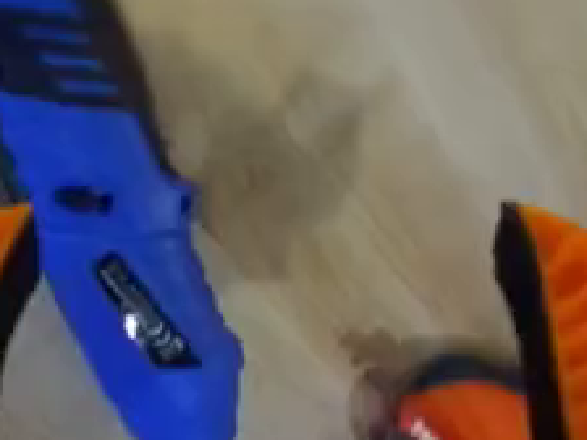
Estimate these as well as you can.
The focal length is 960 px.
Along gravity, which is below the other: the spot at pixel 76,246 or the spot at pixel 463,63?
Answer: spot at pixel 463,63
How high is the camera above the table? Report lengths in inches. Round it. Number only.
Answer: 11
